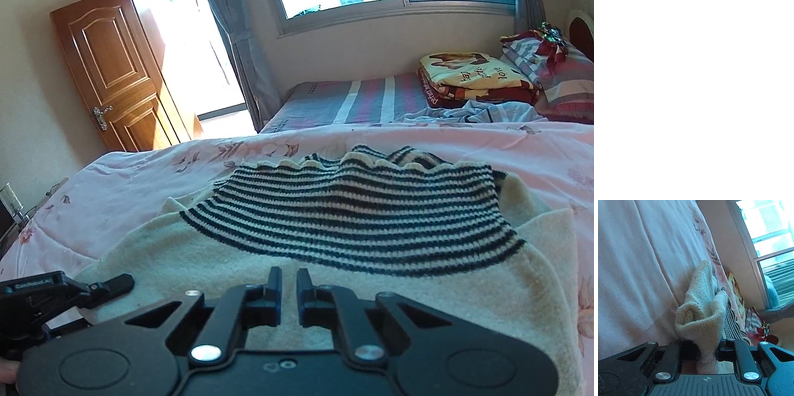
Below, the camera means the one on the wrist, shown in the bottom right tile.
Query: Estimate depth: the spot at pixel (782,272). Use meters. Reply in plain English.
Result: The spot at pixel (782,272) has a depth from the camera of 1.927 meters.
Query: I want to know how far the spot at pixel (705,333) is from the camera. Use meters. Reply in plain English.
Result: Seen from the camera, the spot at pixel (705,333) lies at a depth of 0.104 meters.
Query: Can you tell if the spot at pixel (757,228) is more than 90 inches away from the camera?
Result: nope
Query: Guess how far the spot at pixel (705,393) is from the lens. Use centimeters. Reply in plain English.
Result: The z-distance from the camera to the spot at pixel (705,393) is 5.6 centimeters.
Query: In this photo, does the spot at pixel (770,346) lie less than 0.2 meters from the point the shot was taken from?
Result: yep
